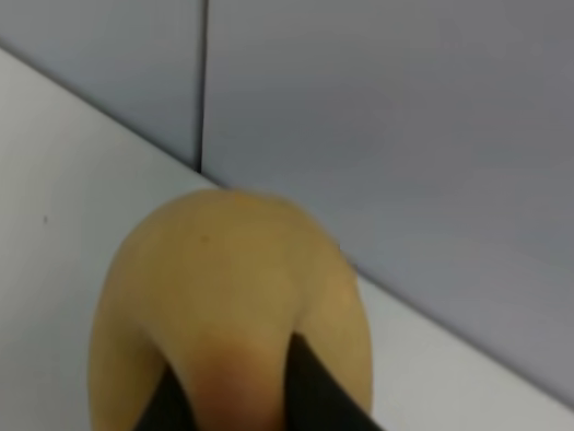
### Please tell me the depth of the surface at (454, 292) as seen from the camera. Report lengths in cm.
~26.7 cm.

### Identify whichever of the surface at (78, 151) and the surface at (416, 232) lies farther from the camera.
The surface at (78, 151).

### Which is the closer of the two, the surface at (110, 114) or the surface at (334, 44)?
The surface at (334, 44).

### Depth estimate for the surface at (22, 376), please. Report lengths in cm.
~25.7 cm.

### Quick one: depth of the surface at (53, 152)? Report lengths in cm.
~31.4 cm.

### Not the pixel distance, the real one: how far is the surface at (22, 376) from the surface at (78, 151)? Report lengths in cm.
~11.1 cm.

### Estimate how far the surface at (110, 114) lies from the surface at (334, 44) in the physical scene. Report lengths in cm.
~15.9 cm.

